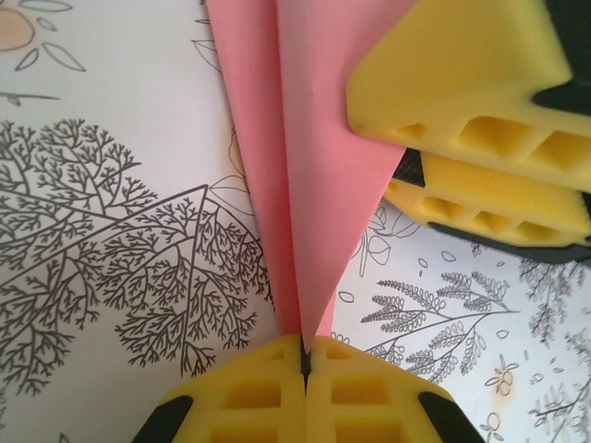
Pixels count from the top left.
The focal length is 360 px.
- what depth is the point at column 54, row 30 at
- The range from the camera to the point at column 54, row 30 is 9.0 cm.
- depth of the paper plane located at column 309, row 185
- The range from the camera to the paper plane located at column 309, row 185 is 8.9 cm.
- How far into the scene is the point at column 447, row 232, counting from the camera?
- From the viewpoint of this photo, the point at column 447, row 232 is 10.8 cm away.
